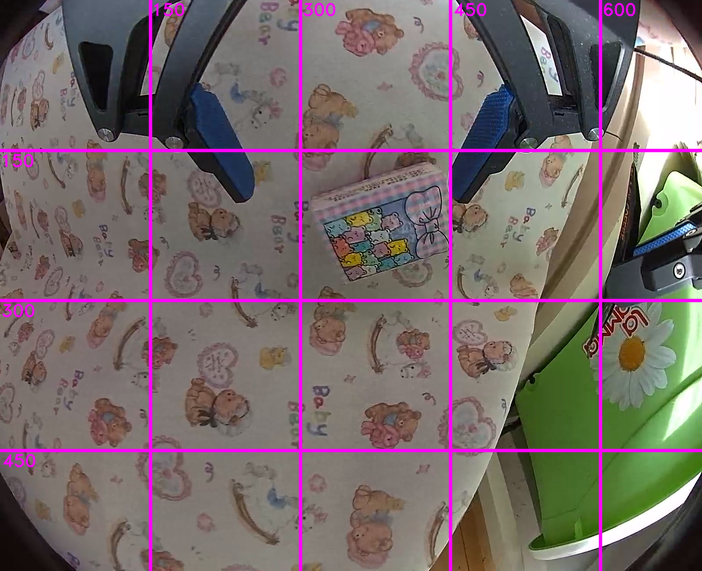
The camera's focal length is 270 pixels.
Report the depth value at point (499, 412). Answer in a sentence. It's 122mm away.
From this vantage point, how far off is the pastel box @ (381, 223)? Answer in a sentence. It's roughly 139mm from the lens.
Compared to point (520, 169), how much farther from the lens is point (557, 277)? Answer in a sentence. Point (557, 277) is 84mm farther back.
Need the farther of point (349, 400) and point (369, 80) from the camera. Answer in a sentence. The farther one is point (349, 400).
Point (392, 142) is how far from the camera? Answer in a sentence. That's 140mm.
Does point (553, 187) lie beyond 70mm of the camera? Yes
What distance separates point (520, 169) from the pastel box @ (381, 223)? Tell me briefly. Roughly 113mm in a straight line.
